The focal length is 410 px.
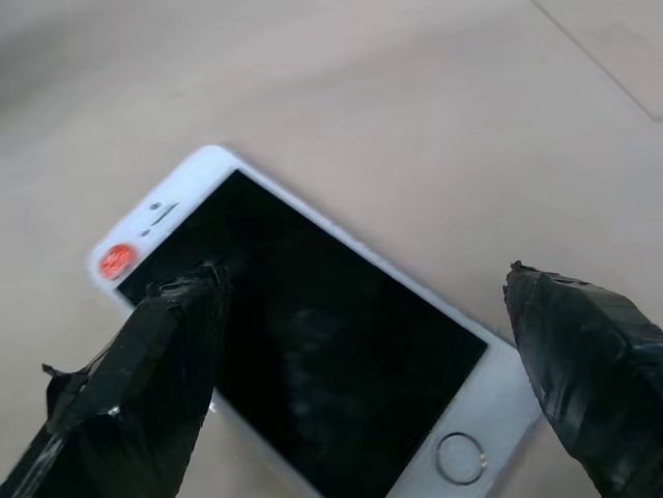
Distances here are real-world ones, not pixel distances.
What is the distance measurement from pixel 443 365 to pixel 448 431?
0.047 feet

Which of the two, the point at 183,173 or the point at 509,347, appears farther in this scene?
the point at 183,173

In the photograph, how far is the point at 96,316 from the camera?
12.0 centimetres

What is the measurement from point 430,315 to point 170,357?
64mm

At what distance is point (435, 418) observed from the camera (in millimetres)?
93

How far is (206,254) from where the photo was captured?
0.398 ft

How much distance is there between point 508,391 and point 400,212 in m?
0.05

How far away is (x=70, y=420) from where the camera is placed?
0.06 m

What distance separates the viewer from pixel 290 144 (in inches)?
5.31

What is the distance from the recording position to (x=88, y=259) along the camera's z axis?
5.00 inches

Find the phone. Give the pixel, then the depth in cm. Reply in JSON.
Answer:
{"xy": [310, 352], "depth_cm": 10.2}

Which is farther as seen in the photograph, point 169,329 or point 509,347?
point 509,347

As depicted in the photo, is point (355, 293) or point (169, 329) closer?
point (169, 329)

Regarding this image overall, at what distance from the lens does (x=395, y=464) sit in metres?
0.09

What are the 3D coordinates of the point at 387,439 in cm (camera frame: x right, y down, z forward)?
(1.4, 4.3, 9.2)

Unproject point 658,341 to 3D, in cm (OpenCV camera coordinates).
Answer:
(5.0, 1.4, 6.0)

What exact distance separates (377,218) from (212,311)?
0.06 m

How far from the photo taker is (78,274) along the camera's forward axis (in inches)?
4.96
